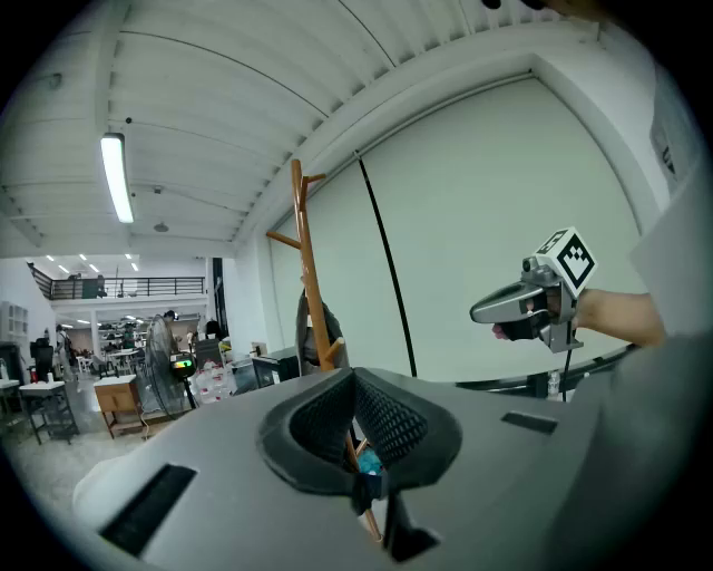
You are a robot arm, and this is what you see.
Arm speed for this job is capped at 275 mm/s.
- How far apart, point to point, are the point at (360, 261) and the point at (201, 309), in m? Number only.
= 5.27
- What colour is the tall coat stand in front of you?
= The coat stand is orange-brown.
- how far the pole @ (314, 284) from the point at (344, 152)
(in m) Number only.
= 1.52
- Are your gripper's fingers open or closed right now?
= Closed or nearly closed
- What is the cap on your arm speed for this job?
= 275 mm/s
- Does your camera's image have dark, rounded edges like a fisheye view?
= Yes, dark rounded edges
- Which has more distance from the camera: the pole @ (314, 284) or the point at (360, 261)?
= point at (360, 261)
